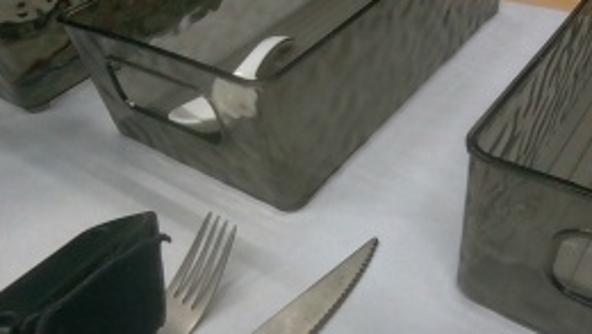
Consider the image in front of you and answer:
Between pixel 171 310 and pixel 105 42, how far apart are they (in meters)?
0.136

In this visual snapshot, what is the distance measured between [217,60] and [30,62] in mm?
121

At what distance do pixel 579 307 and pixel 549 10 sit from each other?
287 millimetres

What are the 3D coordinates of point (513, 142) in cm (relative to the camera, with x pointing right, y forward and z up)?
(8.6, 19.0, 1.0)

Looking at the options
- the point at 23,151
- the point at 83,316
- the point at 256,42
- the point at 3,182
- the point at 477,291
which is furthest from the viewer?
the point at 256,42

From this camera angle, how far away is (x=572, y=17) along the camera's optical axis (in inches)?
7.90

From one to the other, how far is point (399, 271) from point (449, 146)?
0.294ft

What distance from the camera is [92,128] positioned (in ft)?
1.106

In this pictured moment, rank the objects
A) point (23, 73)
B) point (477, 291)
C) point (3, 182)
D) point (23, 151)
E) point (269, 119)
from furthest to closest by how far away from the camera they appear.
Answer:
point (23, 73) → point (23, 151) → point (3, 182) → point (269, 119) → point (477, 291)

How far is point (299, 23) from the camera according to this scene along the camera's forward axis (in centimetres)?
40.2

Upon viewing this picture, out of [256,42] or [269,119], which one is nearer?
[269,119]

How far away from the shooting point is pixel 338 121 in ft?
0.815

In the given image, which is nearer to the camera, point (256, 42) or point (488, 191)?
point (488, 191)

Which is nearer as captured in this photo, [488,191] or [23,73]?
[488,191]

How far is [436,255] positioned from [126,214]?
0.161 metres

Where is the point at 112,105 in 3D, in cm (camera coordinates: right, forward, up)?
(-10.6, 30.3, 3.5)

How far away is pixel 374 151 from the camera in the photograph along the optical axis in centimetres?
27.4

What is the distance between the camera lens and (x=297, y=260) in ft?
0.738

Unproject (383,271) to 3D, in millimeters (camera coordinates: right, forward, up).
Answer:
(39, 212, -46)

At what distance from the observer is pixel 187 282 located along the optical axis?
0.217 m

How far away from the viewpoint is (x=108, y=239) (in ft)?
0.259

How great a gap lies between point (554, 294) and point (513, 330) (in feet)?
0.098

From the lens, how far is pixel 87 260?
7.3 cm
